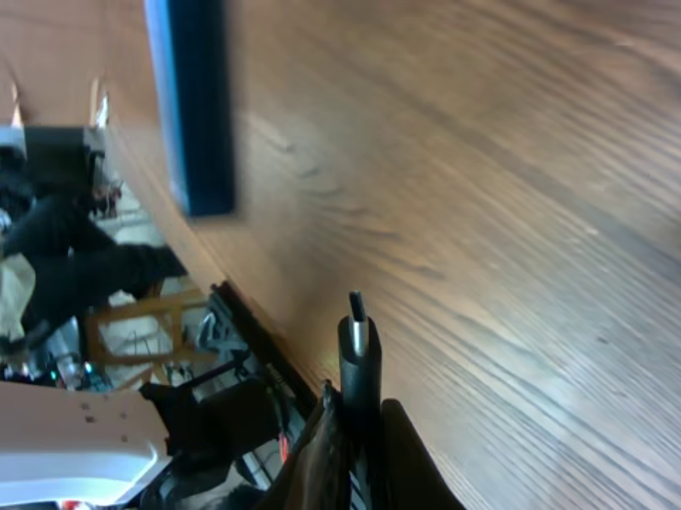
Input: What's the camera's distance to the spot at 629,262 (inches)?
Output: 8.4 in
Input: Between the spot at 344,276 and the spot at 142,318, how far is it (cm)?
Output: 202.7 cm
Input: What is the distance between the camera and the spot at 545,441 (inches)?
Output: 10.5 in
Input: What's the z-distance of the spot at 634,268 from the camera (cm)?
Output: 21.1 cm
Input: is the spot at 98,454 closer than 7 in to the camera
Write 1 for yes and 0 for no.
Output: 0
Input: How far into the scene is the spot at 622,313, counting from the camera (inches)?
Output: 8.6 in
